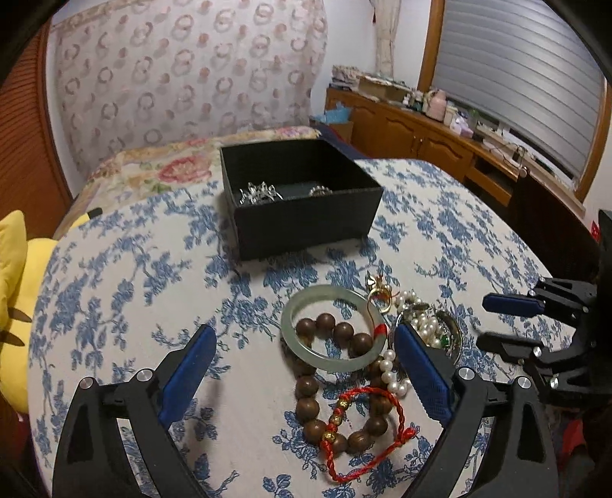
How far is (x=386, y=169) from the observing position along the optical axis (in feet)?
1.170

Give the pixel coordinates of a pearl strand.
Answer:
(387,377)

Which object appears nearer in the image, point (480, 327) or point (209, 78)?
point (480, 327)

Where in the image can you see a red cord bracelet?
(367, 433)

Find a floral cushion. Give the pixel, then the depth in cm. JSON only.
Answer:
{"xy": [161, 169], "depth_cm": 89.1}

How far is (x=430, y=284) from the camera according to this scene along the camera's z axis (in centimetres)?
19.8

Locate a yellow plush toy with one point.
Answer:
(15, 307)

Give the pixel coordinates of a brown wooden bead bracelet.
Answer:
(306, 387)

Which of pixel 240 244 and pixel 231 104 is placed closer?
pixel 240 244

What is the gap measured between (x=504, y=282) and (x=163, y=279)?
36.3 cm

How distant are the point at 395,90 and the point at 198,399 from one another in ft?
6.429

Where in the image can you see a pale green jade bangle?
(331,332)

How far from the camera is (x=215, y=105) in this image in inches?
59.95

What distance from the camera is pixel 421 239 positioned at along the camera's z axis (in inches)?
9.43

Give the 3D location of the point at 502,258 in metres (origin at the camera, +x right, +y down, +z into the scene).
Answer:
(0.269, -0.004, 0.240)

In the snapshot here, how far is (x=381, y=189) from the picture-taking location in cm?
19.1

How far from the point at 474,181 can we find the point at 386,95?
910 mm

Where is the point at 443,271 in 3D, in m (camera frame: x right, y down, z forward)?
(0.140, 0.010, 0.211)

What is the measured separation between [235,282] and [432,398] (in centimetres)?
15.6

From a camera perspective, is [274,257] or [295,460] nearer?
[295,460]

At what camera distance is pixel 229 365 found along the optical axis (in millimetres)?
136

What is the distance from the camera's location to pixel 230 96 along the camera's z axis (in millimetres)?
1522

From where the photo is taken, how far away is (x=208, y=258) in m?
0.194
